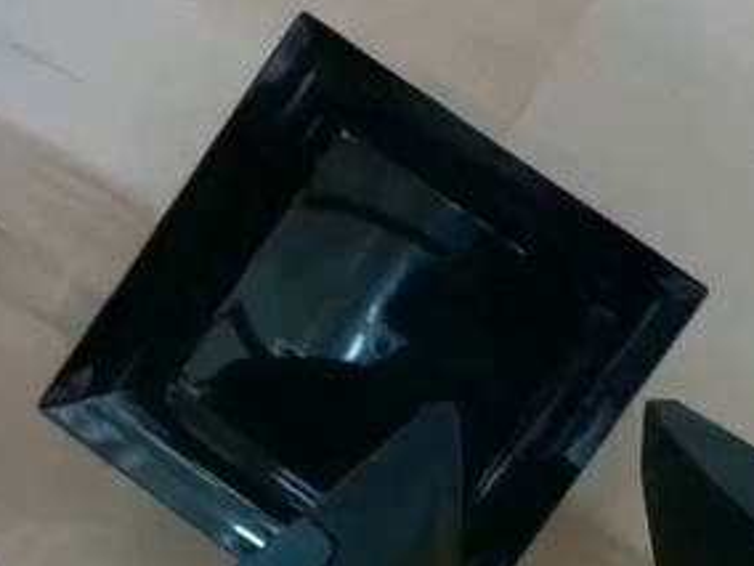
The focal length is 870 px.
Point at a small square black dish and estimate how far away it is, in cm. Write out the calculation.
Position in the image: (373, 277)
Endpoints: (167, 212), (566, 485)
Size in the image = sqrt((566 - 167)**2 + (485 - 212)**2) = 483 px
True size ~ 6.5 cm
Distance = focal length * true size / size in the image = 870 * 6.5 / 483 = 11.7 cm
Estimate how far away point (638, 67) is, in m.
0.122
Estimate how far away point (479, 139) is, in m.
0.119
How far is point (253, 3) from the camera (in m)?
0.127
